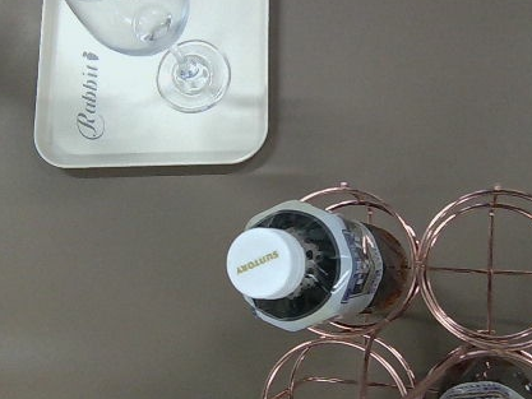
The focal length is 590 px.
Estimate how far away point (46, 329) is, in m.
0.539
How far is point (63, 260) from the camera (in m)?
0.546
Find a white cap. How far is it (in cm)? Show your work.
Pixel: (266, 256)
Edge pixels: (227, 263), (305, 263)
Apparent size = 305 - 227 = 78 px
Actual size ≈ 4.0 cm
Depth = focal length × actual size / apparent size = 590 × 4.0 / 78 = 30.3 cm
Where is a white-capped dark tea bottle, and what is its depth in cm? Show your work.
Pixel: (308, 265)
Edge pixels: (296, 328), (335, 214)
Apparent size = √((335 - 296)² + (328 - 214)²) = 120 px
Actual size ≈ 6.7 cm
Depth = focal length × actual size / apparent size = 590 × 6.7 / 120 = 32.9 cm
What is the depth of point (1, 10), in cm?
59.1
